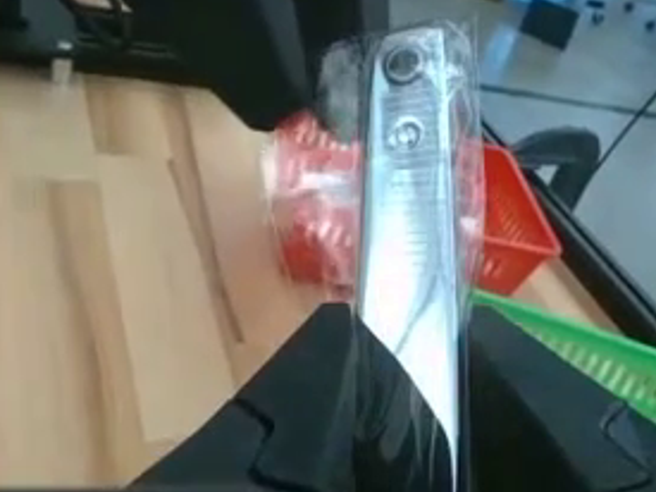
For this image, determine the depth of the spot at pixel (306, 383). Reply in plain English.
Estimated at 0.079 metres.
What distance is the spot at pixel (607, 144) from the camera at? Reply in plain English.
The camera is 3.054 metres from the spot at pixel (607, 144).
At what distance from the camera does the spot at pixel (115, 91) appear? Reply in plain English.
About 0.514 metres from the camera.
Judging from the image, how far is the spot at pixel (607, 144) from the spot at pixel (196, 15)? Reply in plain English.
Roughly 3.168 metres in a straight line.
Between the spot at pixel (196, 15) and the spot at pixel (566, 371), which is further from where the shot was taken? Reply in plain English.
I think the spot at pixel (196, 15).
